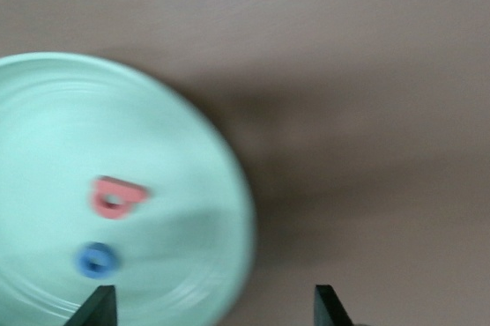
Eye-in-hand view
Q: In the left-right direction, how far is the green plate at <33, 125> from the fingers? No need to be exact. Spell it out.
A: Left: eleven centimetres
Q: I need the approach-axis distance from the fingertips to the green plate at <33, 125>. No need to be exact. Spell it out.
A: Four centimetres
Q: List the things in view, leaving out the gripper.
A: plate, red letter-shaped piece, blue ring-shaped piece
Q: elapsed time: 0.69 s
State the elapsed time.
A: The elapsed time is 0.69 s.
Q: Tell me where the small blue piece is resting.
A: on the plate
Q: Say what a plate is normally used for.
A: A plate is normally used for holding or serving food.
